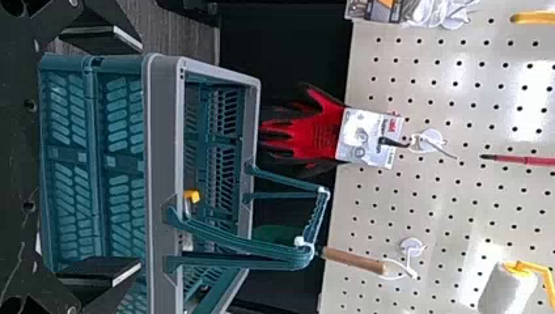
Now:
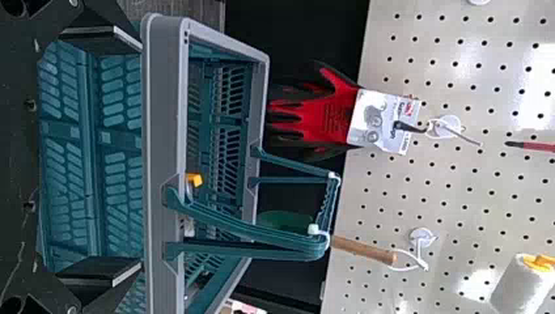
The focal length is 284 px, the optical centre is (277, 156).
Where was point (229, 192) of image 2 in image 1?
[226, 208]
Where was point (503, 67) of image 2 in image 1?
[477, 84]
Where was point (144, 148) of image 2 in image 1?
[146, 170]
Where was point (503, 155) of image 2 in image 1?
[483, 166]
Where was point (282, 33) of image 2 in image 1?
[273, 56]
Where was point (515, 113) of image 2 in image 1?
[491, 126]
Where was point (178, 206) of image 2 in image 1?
[177, 223]
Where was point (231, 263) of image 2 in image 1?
[229, 276]
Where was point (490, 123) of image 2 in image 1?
[469, 137]
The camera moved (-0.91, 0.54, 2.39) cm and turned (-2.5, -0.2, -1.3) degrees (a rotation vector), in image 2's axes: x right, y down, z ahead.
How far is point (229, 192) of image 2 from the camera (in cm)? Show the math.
Match in image 1: (226, 208)
Lens distortion: small
Corrected for the turn = (226, 208) rotated by (2.5, 0.2, 1.3) degrees = (226, 194)
Parallax in x = 226 - 229 = -3 px, too small to triangulate
Depth ≈ 42.2 cm
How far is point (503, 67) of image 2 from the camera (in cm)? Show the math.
Match in image 1: (477, 84)
Lens distortion: small
Corrected for the turn = (477, 84) rotated by (2.5, 0.2, 1.3) degrees = (483, 75)
Parallax in x = 483 - 503 = -20 px
Pixels from centre = 483 - 277 = 206 px
Depth = (focal length × move right - pixels from centre × move ahead) / parallax = (284 × (-0.91) - 206 × 2.39) / (-20) = (-258.44 - 492.34) / (-20) = -750.78 / (-20) = 37.5 cm
